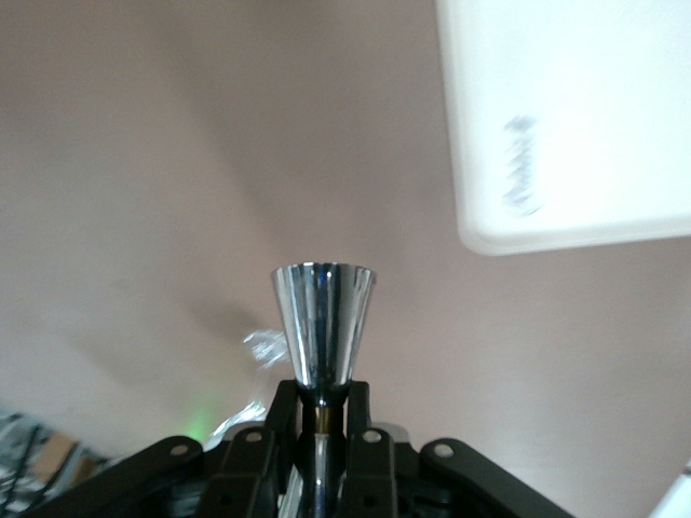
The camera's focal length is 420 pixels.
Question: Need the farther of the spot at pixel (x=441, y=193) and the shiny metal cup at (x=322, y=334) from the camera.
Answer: The spot at pixel (x=441, y=193), it's more distant.

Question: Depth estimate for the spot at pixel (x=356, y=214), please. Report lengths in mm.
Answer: Its depth is about 362 mm.

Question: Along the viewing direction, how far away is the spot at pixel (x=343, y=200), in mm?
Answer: 352 mm from the camera.

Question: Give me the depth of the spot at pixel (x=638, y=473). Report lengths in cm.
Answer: It's about 69.3 cm away.

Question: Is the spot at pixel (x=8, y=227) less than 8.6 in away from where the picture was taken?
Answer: no

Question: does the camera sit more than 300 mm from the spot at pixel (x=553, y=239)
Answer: yes

